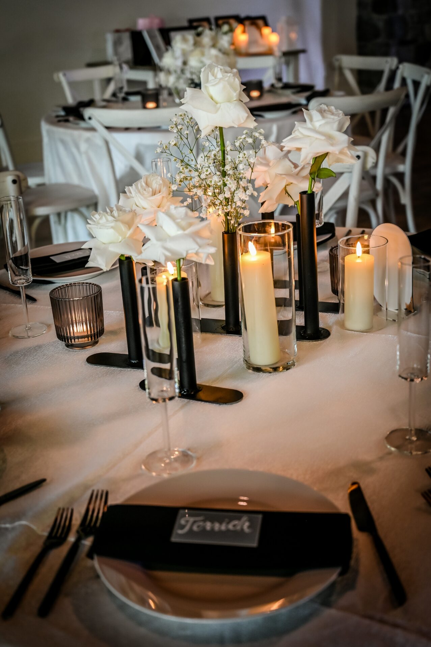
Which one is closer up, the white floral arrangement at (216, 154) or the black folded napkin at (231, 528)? The black folded napkin is nearer the lens.
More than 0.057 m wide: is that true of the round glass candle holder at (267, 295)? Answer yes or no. yes
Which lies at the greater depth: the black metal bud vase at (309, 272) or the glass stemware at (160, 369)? That would be the black metal bud vase.
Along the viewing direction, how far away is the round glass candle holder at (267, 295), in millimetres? Its depth is about 1334 mm.
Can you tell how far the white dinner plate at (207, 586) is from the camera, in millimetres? About 983 mm.
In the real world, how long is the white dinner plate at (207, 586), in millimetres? close to 230 mm
